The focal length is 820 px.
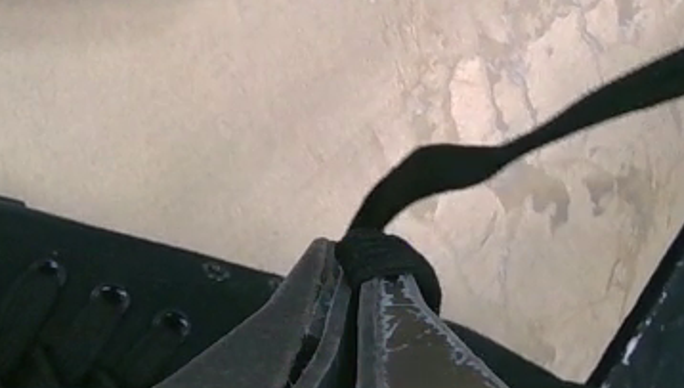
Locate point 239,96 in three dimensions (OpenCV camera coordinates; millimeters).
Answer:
(-35, -35, 289)

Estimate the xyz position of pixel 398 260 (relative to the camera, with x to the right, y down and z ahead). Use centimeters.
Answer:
(0.9, 1.0, 12.9)

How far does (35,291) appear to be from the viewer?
20.1 cm

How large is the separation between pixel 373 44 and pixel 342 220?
7.2 centimetres

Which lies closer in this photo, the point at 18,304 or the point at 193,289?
the point at 18,304

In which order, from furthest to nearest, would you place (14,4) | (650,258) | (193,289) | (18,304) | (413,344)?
(650,258)
(14,4)
(193,289)
(18,304)
(413,344)

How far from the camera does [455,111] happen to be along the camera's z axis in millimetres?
334

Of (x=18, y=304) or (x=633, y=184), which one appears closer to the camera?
(x=18, y=304)

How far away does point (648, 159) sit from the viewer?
38.6 cm

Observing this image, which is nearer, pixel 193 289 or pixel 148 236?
pixel 193 289

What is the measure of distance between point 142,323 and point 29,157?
0.248 feet

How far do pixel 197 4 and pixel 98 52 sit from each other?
0.040m

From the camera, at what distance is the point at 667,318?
365 mm

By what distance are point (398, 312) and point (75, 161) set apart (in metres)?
0.179

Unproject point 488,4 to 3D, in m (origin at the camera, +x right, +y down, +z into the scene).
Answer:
(0.065, -0.084, 0.355)

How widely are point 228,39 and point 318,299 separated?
0.646 ft

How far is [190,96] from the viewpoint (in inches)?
11.04

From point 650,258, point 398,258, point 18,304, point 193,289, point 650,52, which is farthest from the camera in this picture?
point 650,52

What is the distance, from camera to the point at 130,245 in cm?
22.0

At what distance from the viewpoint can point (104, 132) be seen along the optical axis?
0.868 feet

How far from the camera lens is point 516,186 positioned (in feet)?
1.119

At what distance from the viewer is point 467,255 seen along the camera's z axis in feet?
1.059
